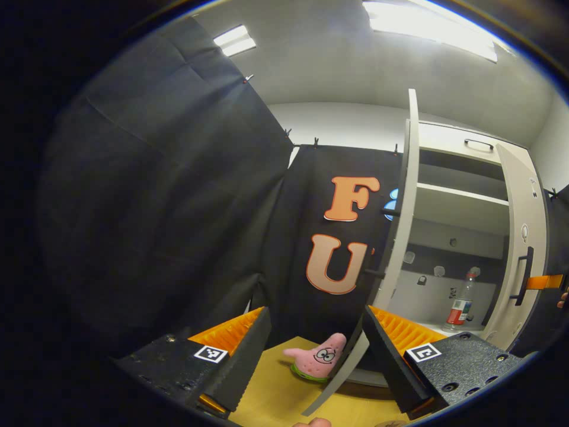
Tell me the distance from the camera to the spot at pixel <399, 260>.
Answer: Looks like 17.3 cm.
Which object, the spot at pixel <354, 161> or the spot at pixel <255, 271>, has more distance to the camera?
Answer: The spot at pixel <354, 161>, I'd say.
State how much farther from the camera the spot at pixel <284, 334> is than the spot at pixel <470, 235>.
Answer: The spot at pixel <284, 334> sits 40.6 cm further back.
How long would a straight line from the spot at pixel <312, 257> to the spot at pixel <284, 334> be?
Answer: About 54.5 cm.
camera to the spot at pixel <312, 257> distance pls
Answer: Close to 90.5 cm.
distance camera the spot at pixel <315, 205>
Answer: Estimated at 101.3 cm.
